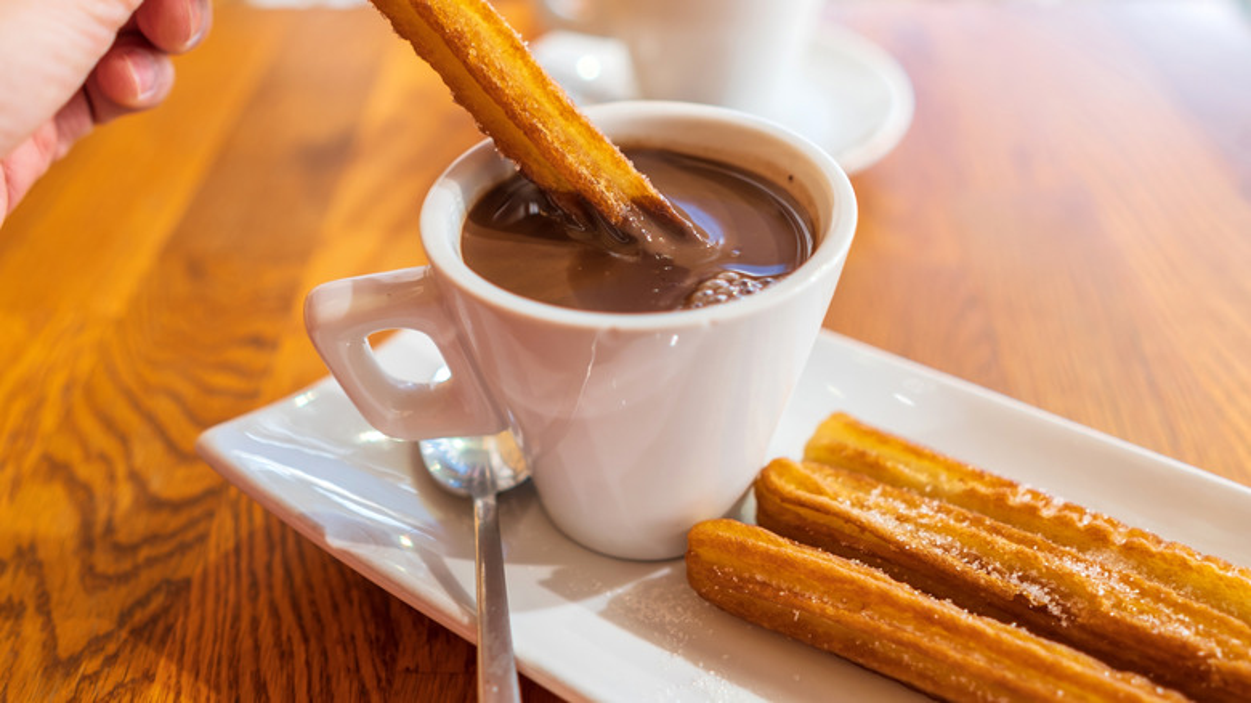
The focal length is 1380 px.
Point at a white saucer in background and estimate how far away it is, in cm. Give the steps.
Location: (815, 105)
Endpoints: (536, 56), (911, 108)
Size in the image = sqrt((911 - 536)^2 + (108 - 56)^2) = 379 px
Actual size ≈ 12.9 cm
Distance from the camera = focal length * actual size / size in the image = 1380 * 12.9 / 379 = 47.0 cm
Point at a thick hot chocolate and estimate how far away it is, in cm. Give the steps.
Location: (640, 281)
Endpoints: (464, 252), (810, 230)
Size in the image = sqrt((810 - 464)^2 + (252 - 230)^2) = 347 px
Actual size ≈ 6.9 cm
Distance from the camera = focal length * actual size / size in the image = 1380 * 6.9 / 347 = 27.4 cm
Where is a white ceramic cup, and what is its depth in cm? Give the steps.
Location: (603, 371)
Endpoints: (348, 390), (825, 308)
Size in the image = sqrt((825 - 348)^2 + (390 - 308)^2) = 484 px
Actual size ≈ 9.3 cm
Distance from the camera = focal length * actual size / size in the image = 1380 * 9.3 / 484 = 26.5 cm
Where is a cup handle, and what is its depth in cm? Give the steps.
Location: (382, 389)
Endpoints: (327, 283), (475, 434)
Size in the image = sqrt((475 - 327)^2 + (434 - 283)^2) = 211 px
Actual size ≈ 4.2 cm
Distance from the camera = focal length * actual size / size in the image = 1380 * 4.2 / 211 = 27.5 cm
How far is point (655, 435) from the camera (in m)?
0.259
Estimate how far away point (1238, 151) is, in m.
0.440
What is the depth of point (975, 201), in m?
0.417
